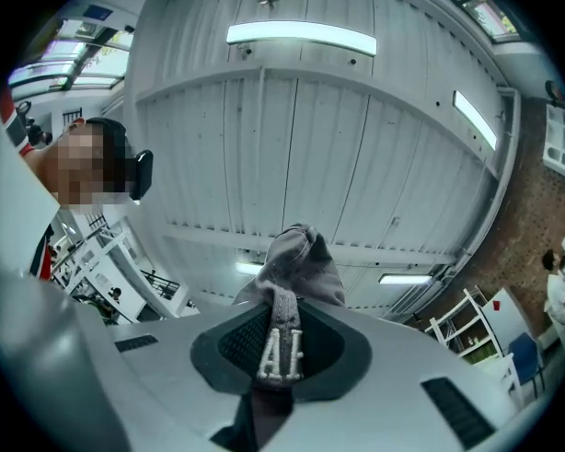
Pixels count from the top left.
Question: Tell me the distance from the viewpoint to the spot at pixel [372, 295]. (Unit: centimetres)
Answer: 244.5

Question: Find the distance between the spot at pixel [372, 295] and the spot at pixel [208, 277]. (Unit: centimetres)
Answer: 344.1

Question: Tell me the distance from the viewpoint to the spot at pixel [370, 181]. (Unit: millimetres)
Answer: 1352

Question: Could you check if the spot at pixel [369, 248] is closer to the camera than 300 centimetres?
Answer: Yes

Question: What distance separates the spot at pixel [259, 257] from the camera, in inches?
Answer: 82.5

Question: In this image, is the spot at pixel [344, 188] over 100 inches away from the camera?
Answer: No

